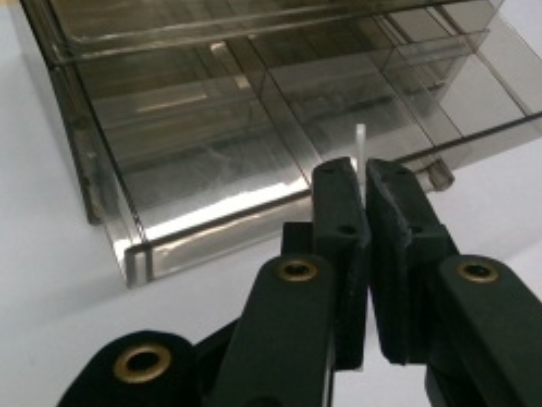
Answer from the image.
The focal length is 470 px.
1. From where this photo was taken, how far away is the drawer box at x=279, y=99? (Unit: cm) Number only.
21.8
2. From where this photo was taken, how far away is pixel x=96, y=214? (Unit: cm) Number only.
23.8
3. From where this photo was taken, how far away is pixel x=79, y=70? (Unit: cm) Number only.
16.6
